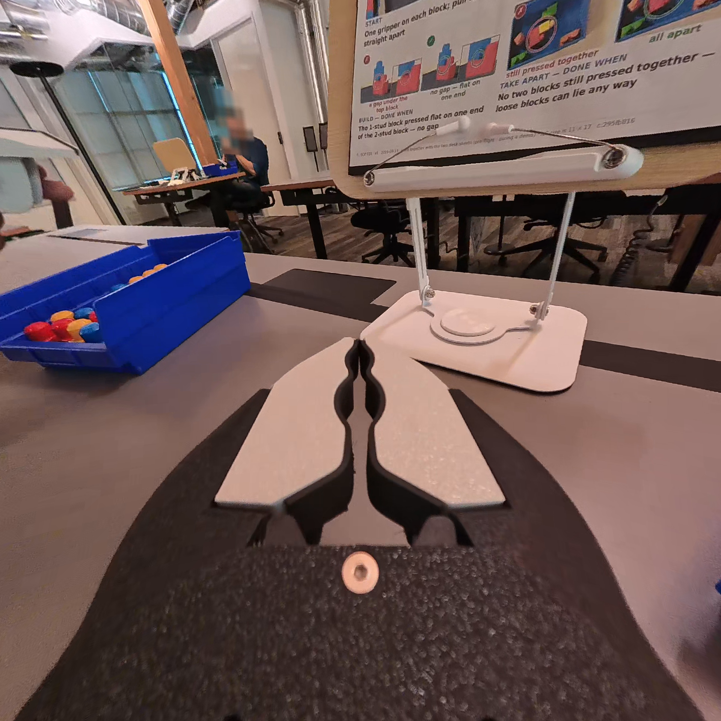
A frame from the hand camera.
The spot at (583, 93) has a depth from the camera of 20.1 cm.
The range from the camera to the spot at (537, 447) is 22.2 cm.
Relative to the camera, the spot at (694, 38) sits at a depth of 16.9 cm.
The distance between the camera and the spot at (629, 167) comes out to 19.1 cm.
